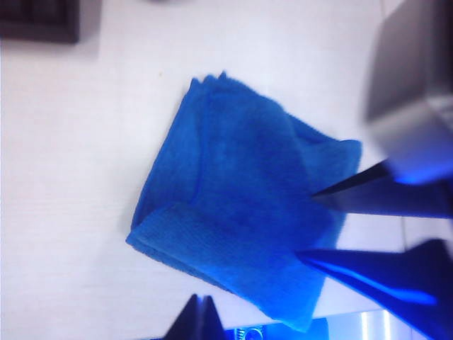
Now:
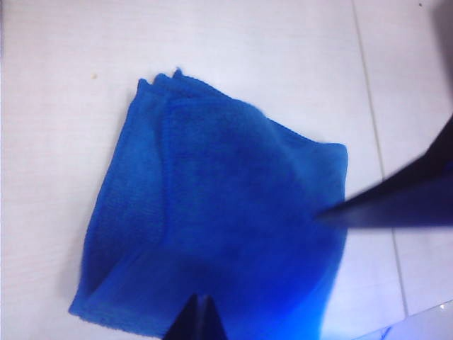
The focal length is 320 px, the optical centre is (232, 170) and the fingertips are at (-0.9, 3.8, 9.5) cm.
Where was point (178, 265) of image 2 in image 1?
[199, 220]
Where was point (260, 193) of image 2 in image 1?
[270, 174]
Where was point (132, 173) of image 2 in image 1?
[180, 148]
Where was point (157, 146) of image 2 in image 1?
[199, 129]
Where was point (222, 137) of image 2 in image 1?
[246, 125]
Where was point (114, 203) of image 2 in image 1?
[165, 169]
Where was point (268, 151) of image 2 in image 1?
[281, 139]
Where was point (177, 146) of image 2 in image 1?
[212, 130]
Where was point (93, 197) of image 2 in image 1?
[150, 163]
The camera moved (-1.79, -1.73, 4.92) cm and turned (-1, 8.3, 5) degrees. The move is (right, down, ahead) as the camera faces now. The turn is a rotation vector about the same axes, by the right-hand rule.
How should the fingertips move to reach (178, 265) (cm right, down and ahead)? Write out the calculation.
Same point in image 1: (199, 220)
Lens distortion: small
Without the rotation = (199, 220) rotated by (1, -8.3, -5) degrees = (156, 220)
Disparity in y = 220 − 265 = -45 px
Pixels from centre = 220 − 170 = 50 px
Depth = (focal length × move down − pixels from centre × move ahead) / disparity = (320 × (-1.73) − 50 × 4.92) / (-45) = (-553.6 − 246) / (-45) = -799.6 / (-45) = 17.8 cm
Right of the camera = (x − centre x) × depth / focal length = (178 − 232) × 17.8 / 320 = -3.0 cm
Down from the camera = (y − centre y) × depth / focal length = (265 − 170) × 17.8 / 320 = 5.3 cm
Offset = (right, down, depth) − fingertips = (-3.0, 5.3, 17.8) − (-0.9, 3.8, 9.5) = (-2.1, 1.5, 8.3) cm
Between the fingers? no
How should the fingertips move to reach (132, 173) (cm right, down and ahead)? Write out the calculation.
Same point in image 1: (180, 148)
Lens distortion: small
Without the rotation = (180, 148) rotated by (1, -8.3, -5) degrees = (129, 148)
Disparity in y = 148 − 173 = -25 px
Pixels from centre = 148 − 170 = -22 px
Depth = (focal length × move down − pixels from centre × move ahead) / disparity = (320 × (-1.73) − (-22) × 4.92) / (-25) = (-553.6 − (-108.24)) / (-25) = -445.36 / (-25) = 17.8 cm
Right of the camera = (x − centre x) × depth / focal length = (132 − 232) × 17.8 / 320 = -5.6 cm
Down from the camera = (y − centre y) × depth / focal length = (173 − 170) × 17.8 / 320 = 0.2 cm
Offset = (right, down, depth) − fingertips = (-5.6, 0.2, 17.8) − (-0.9, 3.8, 9.5) = (-4.7, -3.6, 8.3) cm
Between the fingers? no
